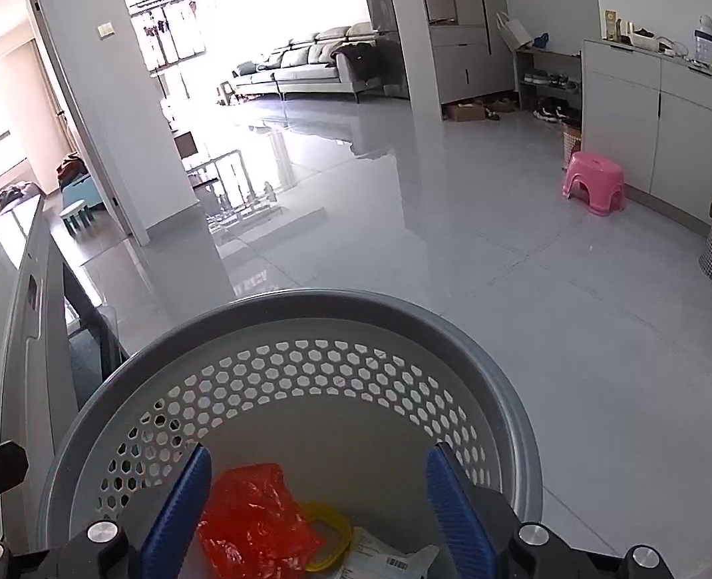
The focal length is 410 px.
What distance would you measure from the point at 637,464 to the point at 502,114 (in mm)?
3170

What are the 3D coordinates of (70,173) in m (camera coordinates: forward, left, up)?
(3.103, 2.644, 1.234)

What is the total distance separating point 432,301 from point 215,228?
134.4 centimetres

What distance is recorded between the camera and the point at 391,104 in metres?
3.866

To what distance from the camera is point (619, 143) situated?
168.0cm

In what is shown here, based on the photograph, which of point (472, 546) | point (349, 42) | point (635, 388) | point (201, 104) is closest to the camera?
point (472, 546)

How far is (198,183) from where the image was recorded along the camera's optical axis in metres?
2.770

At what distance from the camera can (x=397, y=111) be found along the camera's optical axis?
3.575 metres

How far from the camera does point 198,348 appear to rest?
0.886 feet

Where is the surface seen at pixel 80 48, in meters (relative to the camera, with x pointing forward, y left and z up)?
(1.506, 1.358, 1.347)

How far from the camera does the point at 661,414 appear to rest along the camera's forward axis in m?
0.860

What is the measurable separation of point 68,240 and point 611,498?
3626 mm

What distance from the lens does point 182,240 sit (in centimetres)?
211.4

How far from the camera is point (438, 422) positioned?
9.75 inches

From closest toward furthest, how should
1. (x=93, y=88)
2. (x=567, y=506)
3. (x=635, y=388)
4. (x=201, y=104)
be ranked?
(x=567, y=506) < (x=635, y=388) < (x=93, y=88) < (x=201, y=104)

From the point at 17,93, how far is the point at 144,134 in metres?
4.100

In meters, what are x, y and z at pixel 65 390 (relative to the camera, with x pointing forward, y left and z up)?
(0.396, 0.353, -0.110)

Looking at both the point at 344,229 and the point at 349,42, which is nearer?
the point at 344,229

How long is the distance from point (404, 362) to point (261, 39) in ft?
22.508

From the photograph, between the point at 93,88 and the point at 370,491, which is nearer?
the point at 370,491

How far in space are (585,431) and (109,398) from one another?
1.035 m

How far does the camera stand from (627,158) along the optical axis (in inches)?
66.47

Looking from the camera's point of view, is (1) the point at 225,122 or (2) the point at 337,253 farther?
(1) the point at 225,122
